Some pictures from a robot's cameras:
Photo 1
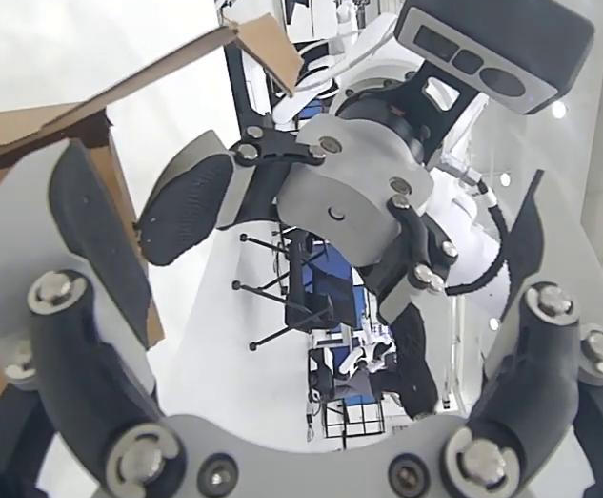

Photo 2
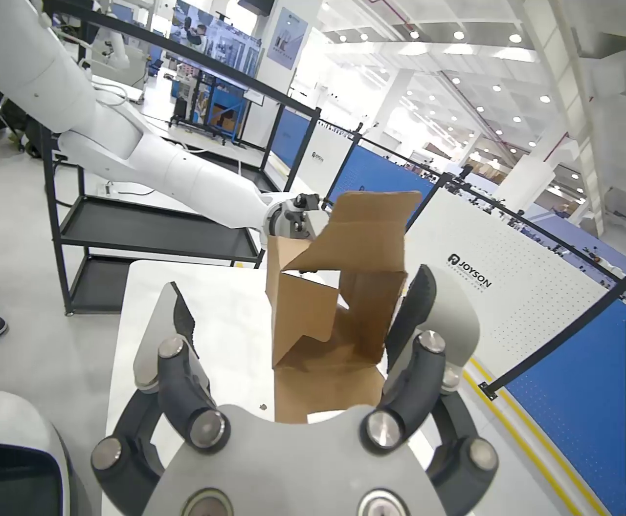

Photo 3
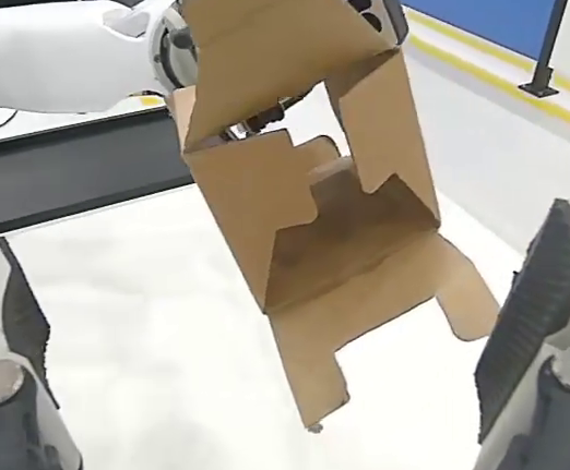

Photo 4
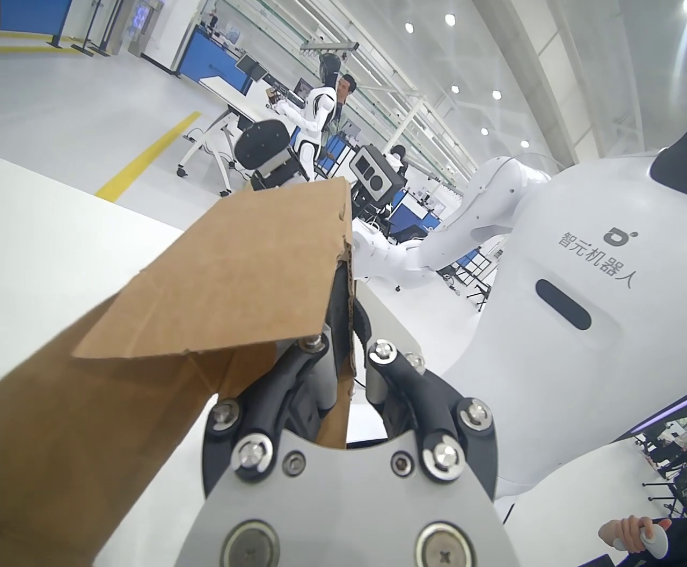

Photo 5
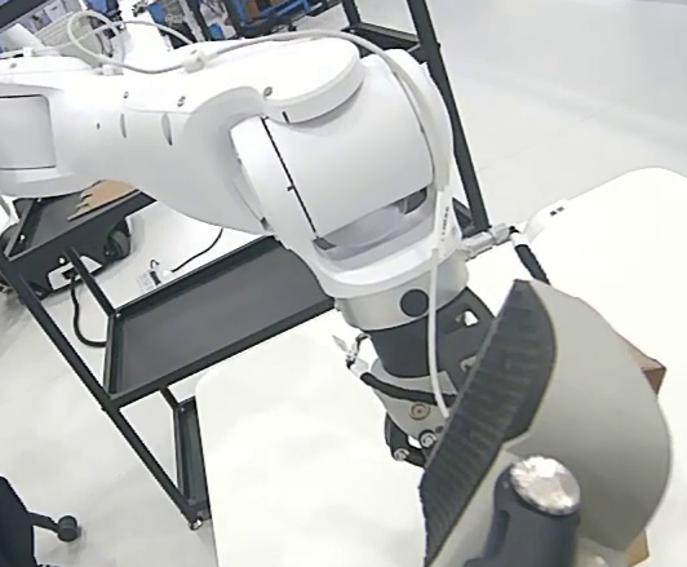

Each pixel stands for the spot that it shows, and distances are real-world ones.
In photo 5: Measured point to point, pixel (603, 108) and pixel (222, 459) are 89 inches apart.
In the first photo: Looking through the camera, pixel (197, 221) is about 8 inches away.
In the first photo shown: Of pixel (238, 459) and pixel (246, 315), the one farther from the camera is pixel (246, 315).
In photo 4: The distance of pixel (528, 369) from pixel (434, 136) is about 268 inches.
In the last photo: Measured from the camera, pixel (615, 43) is 113 inches away.
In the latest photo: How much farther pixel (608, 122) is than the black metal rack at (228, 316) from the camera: 45 inches.
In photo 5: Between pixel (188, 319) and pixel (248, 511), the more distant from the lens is pixel (188, 319).
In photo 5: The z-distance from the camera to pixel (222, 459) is 25 inches.
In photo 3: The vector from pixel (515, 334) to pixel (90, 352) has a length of 21 inches.
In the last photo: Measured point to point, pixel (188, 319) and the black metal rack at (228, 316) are 4 inches apart.
